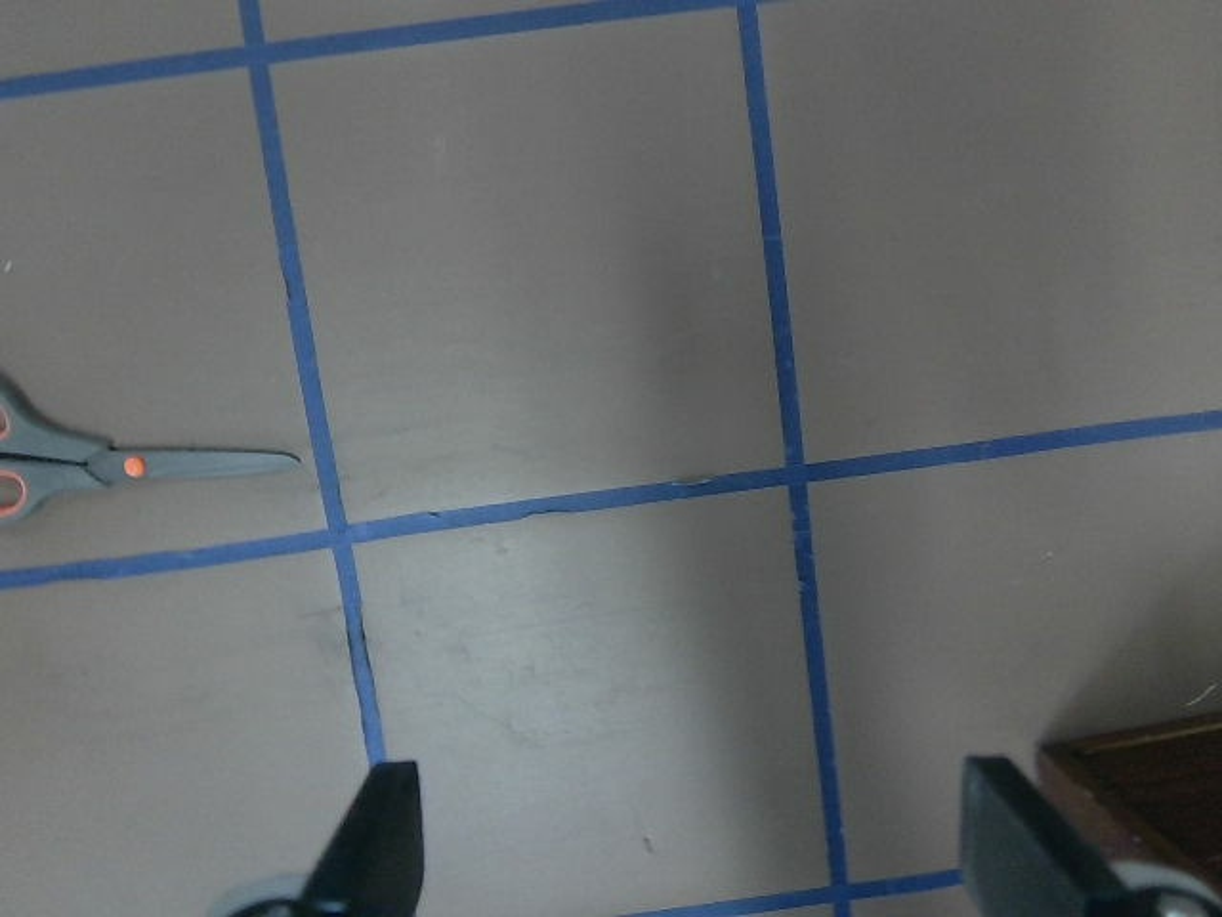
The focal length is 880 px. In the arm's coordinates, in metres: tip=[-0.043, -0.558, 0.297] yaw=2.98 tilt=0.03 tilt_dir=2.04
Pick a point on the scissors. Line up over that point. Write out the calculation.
Scissors: at (48, 459)
Where the gripper would land: (631, 497)
Error right in the picture: about -0.299 m
Error up in the picture: about 0.023 m
Picture right, in the arm's axes = (cos(yaw), sin(yaw)) = (cos(2.98), sin(2.98)) = (-0.987, 0.161)
Picture up, in the arm's axes = (-sin(yaw), cos(yaw)) = (-0.161, -0.987)
Move = error right * picture right + error up * picture up = -0.299 * (-0.987, 0.161) + 0.023 * (-0.161, -0.987) = (0.291, -0.071) m
Goal = tip + move = (-0.043, -0.558) + (0.291, -0.071) = (0.248, -0.629) m
Distance to move = sqrt(0.291^2 + (-0.071)^2) = 0.300 m
Lined up already (within 0.02 m)? 0.300 >= 0.02, so no
